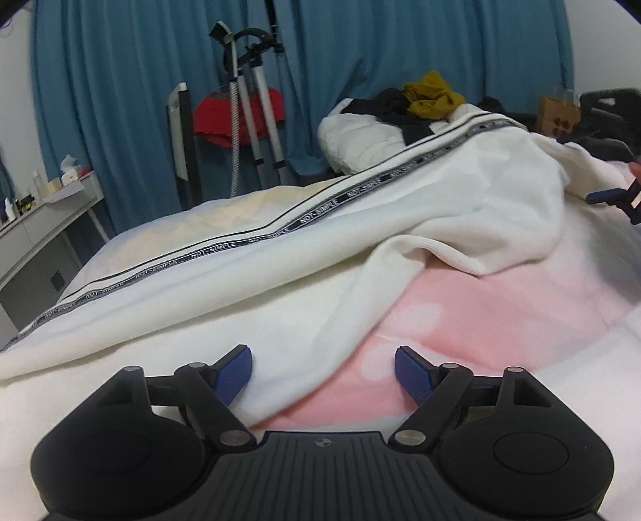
* **extra depth of the point at (167, 192) over the point at (398, 34):** 0.330 m.
* **far object the point at (240, 154) vs the point at (236, 146):** The point at (240, 154).
* **shallower of the point at (194, 178) and the point at (155, 107):** The point at (194, 178).
* **estimated 3D distance, the point at (234, 165) to the point at (155, 107):** 0.641 m.
* **depth of the point at (234, 165):** 1.100 m.
* **direct distance the point at (236, 146)–the point at (167, 192):** 0.586 m.
